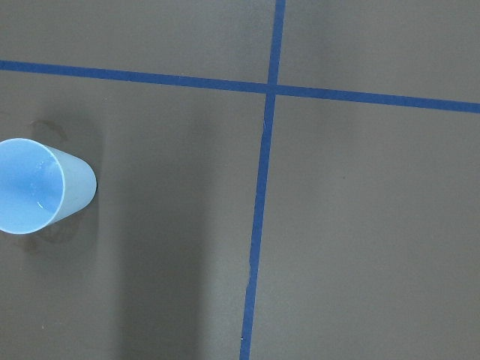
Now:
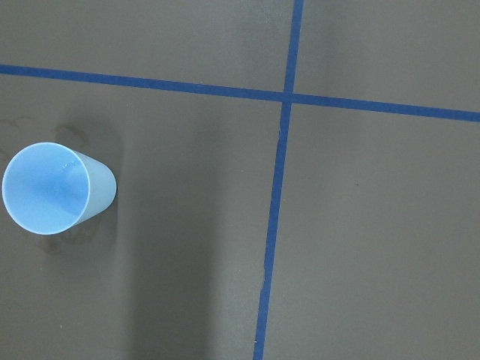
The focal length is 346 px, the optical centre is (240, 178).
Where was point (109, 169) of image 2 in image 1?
[89, 165]
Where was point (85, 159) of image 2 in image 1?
[60, 155]
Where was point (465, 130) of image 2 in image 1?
[453, 121]
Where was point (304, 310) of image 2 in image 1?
[291, 306]
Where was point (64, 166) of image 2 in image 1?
[41, 163]
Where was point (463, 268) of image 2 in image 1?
[452, 261]
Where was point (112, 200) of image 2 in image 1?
[92, 197]
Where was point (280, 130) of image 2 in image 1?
[265, 122]
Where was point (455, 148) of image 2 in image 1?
[443, 139]
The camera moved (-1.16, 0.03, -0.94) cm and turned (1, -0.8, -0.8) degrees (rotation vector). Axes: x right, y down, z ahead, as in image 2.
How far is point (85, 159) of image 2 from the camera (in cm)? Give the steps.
Match in image 1: (60, 155)
Lens distortion: small
Without the rotation = (60, 155) rotated by (-1, 0.8, 0.8) degrees = (67, 159)
Shift in x = 67 − 85 = -18 px
Pixels from centre = 67 − 240 = -173 px
Depth = (focal length × move right − pixels from centre × move ahead) / shift = (346 × (-1.16) − (-173) × (-0.94)) / (-18) = (-401.36 − 162.62) / (-18) = -563.98 / (-18) = 31.3 cm
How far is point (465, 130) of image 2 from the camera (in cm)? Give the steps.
Match in image 1: (453, 121)
Lens distortion: small
Without the rotation = (453, 121) rotated by (-1, 0.8, 0.8) degrees = (460, 130)
Shift in x = 460 − 465 = -5 px, too small to triangulate
Estimated depth ≈ 36.0 cm
